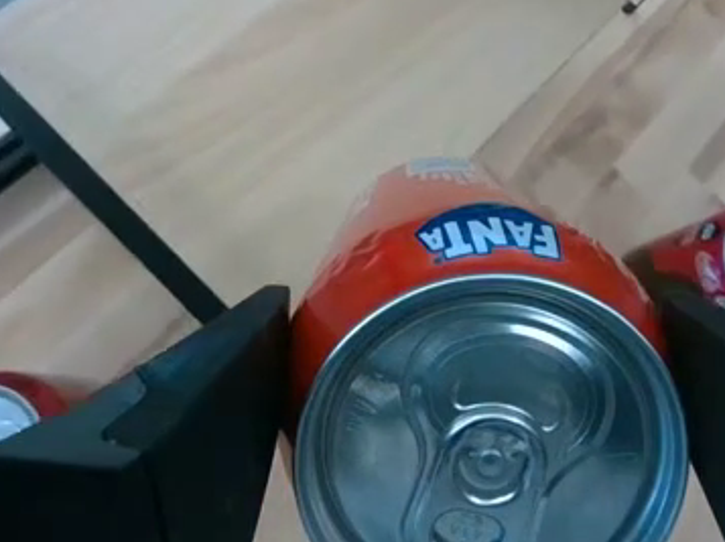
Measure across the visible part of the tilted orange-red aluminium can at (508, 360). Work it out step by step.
True span ~ 5.1 cm
Endpoints: (291, 360), (663, 360)
Span in the image = 663 - 291 = 372 px
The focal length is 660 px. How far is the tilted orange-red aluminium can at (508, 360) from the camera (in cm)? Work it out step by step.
Distance from the camera = focal length * true span / span in the image = 660 * 5.1 / 372 = 9.0 cm
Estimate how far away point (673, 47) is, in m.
0.533
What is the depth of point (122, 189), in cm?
28.0
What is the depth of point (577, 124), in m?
0.497
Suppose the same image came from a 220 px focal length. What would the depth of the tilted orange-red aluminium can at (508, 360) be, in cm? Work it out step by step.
Distance from the camera = focal length * true span / span in the image = 220 * 5.1 / 372 = 3.0 cm
